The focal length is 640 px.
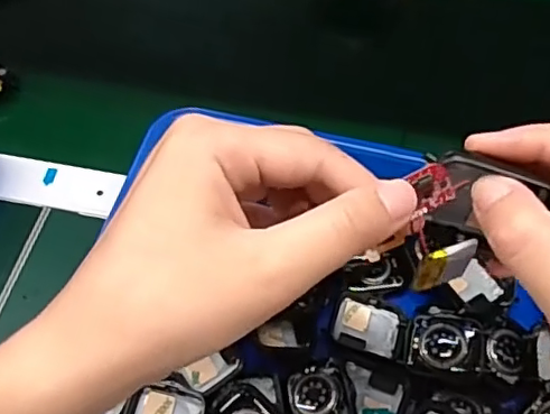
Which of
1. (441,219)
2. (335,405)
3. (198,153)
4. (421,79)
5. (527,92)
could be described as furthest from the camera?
(421,79)

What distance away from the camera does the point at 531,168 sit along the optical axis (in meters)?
0.211

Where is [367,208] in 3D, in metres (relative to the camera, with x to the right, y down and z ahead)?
(0.027, 0.000, 0.190)

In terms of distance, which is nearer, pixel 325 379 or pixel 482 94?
pixel 325 379

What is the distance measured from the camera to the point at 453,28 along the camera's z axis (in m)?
1.056

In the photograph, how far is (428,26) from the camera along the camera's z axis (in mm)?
1075

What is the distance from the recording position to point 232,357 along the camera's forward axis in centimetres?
33.9

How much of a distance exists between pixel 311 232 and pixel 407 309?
0.700ft

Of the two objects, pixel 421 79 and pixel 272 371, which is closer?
pixel 272 371

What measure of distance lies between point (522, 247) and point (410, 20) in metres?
0.972

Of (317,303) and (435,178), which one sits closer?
(435,178)

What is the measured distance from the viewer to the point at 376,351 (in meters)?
0.363

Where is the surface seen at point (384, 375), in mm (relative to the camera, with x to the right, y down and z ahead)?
(60, 93, 353)

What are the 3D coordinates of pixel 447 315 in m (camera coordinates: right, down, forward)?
(0.096, 0.061, 0.360)

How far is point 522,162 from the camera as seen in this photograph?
20.8 cm

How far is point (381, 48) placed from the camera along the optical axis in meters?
1.115

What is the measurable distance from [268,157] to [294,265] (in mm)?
35

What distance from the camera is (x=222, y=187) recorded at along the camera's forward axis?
0.185 meters

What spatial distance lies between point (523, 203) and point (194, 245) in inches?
3.93

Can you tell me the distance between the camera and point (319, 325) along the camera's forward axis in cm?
36.6

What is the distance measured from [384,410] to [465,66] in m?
0.827

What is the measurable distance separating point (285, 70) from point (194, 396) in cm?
88.3

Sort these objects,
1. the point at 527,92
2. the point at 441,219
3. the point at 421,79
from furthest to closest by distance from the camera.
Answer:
the point at 421,79 > the point at 527,92 > the point at 441,219
